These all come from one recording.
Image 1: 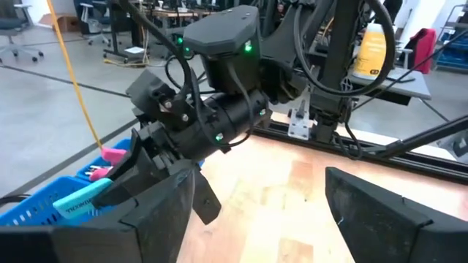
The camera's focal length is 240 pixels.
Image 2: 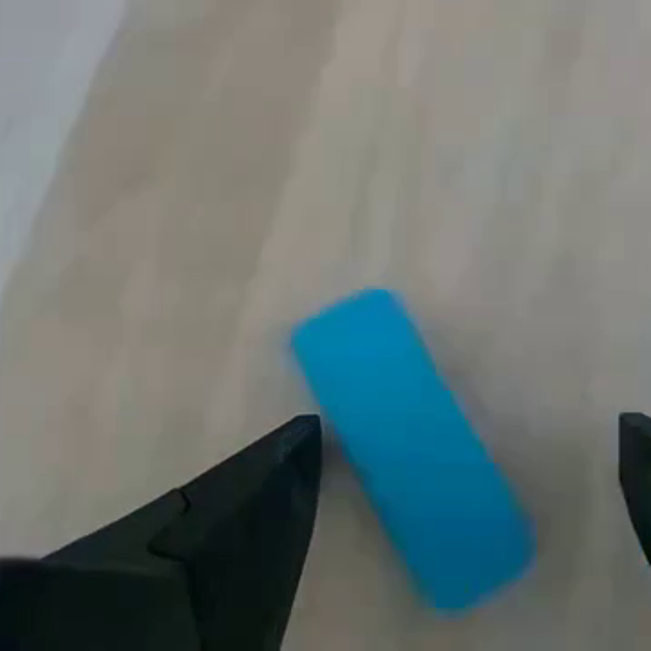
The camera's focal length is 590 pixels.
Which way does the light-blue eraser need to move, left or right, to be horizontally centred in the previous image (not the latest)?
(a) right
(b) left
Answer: (a) right
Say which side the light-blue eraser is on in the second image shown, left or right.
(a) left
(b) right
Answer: (b) right
